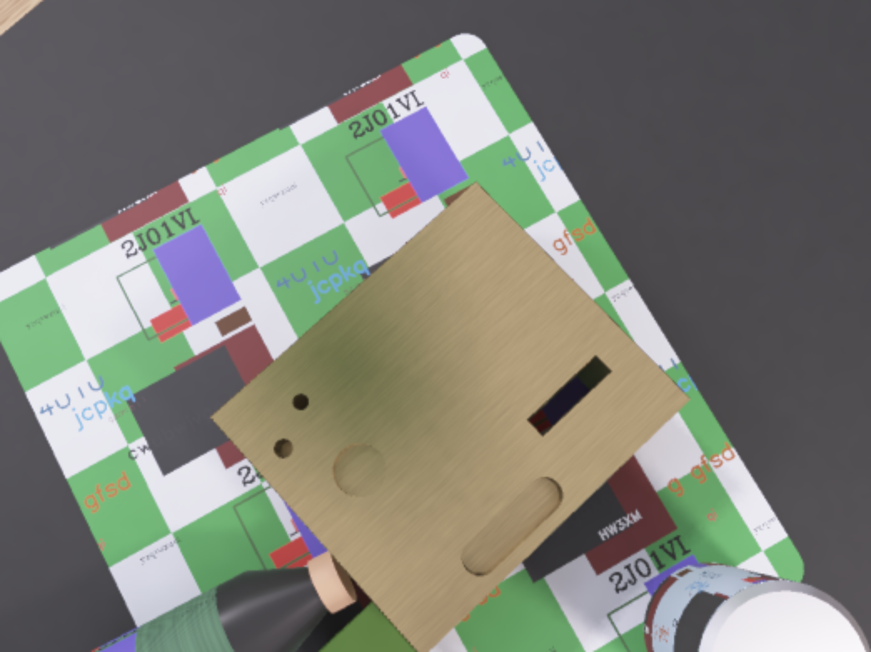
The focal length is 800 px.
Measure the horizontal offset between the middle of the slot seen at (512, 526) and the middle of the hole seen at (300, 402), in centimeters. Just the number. 12.0
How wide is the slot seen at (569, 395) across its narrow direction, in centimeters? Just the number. 1.2
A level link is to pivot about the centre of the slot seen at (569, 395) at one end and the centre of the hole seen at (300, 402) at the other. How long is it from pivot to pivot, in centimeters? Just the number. 13.2
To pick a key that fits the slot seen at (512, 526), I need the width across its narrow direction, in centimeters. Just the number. 1.8
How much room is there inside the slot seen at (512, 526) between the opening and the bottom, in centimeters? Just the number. 1.7
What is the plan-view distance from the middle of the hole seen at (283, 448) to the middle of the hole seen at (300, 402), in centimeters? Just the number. 2.4
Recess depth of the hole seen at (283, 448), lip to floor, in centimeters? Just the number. 1.6
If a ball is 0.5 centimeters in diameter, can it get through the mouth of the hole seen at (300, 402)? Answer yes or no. Yes
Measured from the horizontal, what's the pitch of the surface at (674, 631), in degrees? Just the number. 90
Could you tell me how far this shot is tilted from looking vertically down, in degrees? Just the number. 13
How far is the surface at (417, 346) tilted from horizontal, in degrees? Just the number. 0
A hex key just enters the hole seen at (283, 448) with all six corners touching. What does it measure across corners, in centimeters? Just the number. 1.0
